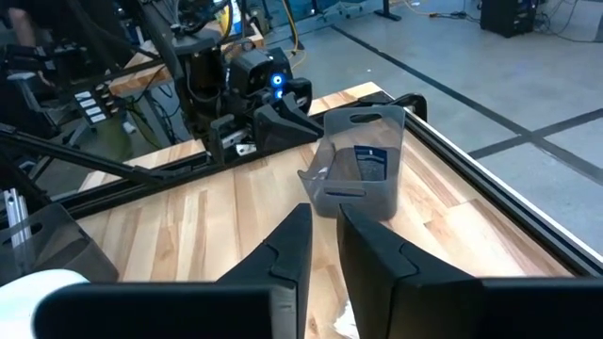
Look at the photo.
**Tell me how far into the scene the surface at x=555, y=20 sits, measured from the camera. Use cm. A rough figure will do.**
Around 287 cm.

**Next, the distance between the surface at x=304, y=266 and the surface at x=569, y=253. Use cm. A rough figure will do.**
Around 39 cm.

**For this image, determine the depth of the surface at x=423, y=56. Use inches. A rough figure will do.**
Around 121 in.

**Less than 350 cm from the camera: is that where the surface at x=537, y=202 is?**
Yes.

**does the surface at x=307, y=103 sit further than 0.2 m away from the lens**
Yes.

